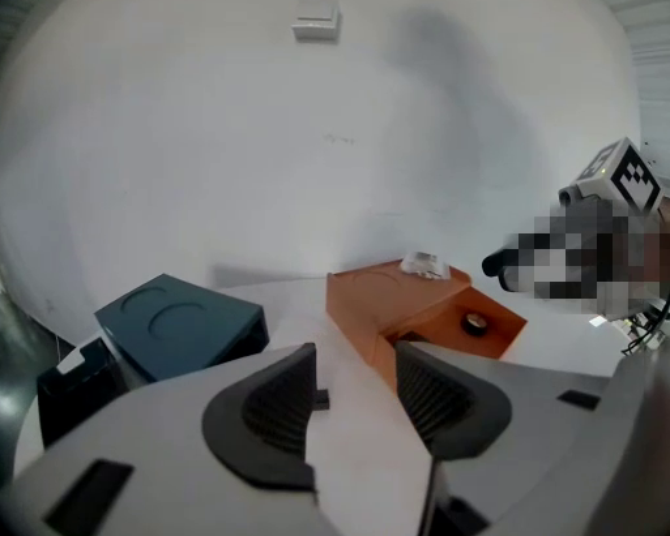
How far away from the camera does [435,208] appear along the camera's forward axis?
1.360 feet

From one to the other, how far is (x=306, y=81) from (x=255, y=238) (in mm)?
356

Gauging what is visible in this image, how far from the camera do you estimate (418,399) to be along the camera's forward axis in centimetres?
8.4

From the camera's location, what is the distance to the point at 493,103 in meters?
0.293

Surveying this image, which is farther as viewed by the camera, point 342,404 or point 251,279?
point 251,279

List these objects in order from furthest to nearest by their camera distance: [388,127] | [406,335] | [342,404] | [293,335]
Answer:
[388,127] > [293,335] > [406,335] > [342,404]

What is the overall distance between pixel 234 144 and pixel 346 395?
49.0cm

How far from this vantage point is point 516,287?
12.2 cm

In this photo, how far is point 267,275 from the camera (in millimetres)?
484

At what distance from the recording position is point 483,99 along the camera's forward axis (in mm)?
292

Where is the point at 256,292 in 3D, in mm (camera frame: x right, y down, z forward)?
(-167, 54, 411)

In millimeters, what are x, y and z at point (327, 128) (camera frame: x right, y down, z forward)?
(-21, -280, 341)

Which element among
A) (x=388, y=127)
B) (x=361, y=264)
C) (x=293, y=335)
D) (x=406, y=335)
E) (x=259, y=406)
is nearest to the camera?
(x=259, y=406)

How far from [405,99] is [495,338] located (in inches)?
19.83

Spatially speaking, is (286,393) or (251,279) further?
(251,279)

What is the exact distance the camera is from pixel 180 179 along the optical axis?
37.6cm

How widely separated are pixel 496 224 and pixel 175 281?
0.748 m

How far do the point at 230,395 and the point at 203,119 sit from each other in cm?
51.2

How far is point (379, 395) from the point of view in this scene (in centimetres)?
22.0

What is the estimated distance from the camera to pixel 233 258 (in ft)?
1.524

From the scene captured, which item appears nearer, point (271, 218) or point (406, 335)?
point (406, 335)

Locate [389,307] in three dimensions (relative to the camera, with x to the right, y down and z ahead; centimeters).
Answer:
(7.7, 5.7, 27.2)

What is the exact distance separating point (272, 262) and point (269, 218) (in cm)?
10.8
